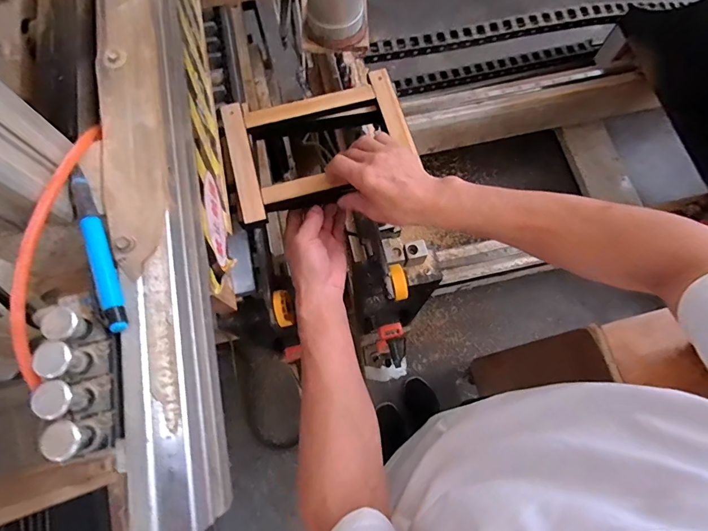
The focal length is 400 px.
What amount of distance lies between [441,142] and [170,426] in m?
1.59

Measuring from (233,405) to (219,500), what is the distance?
127.3 centimetres

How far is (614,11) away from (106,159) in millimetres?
1936

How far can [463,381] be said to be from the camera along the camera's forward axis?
1474 millimetres

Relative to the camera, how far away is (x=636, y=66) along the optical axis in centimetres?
150.5

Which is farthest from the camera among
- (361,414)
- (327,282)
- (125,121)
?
(327,282)

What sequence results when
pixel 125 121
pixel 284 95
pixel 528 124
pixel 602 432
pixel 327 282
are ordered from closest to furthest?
pixel 602 432 < pixel 125 121 < pixel 327 282 < pixel 284 95 < pixel 528 124

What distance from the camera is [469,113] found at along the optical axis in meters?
1.54

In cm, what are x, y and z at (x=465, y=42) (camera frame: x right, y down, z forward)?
(42.0, -83.9, 151.1)

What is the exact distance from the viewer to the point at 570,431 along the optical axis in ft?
0.94

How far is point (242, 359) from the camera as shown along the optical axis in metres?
1.53

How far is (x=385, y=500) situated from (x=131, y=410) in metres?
0.26

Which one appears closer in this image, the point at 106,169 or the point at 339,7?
the point at 106,169

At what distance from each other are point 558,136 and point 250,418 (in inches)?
68.75

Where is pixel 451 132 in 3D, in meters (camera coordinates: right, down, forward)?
(0.388, -0.530, 1.599)

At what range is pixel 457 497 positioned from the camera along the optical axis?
0.918 feet

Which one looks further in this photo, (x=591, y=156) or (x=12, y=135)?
(x=591, y=156)

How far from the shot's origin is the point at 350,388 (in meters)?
0.44

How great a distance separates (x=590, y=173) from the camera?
5.624ft

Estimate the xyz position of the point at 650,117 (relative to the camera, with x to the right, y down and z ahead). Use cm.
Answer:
(121.9, -60.7, 164.8)

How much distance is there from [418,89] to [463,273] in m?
0.91

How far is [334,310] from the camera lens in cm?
48.0

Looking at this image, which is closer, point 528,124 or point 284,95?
point 284,95
